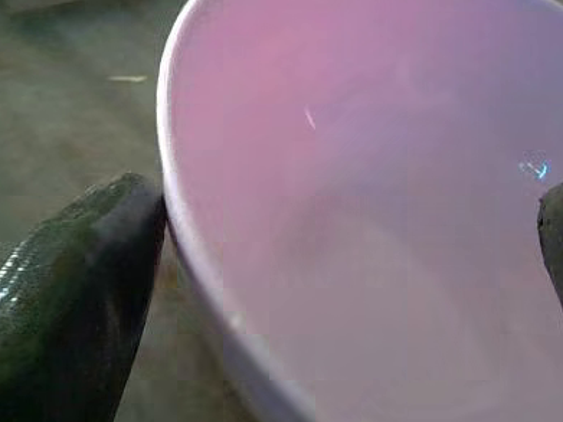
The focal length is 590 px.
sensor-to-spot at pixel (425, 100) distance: 163 mm.
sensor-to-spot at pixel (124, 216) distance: 83 mm.
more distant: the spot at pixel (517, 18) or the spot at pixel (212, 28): The spot at pixel (517, 18).
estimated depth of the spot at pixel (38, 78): 160 mm.
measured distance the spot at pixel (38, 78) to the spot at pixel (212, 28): 70 mm.
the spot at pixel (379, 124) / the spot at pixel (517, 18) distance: 49 mm.
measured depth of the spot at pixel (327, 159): 157 mm.
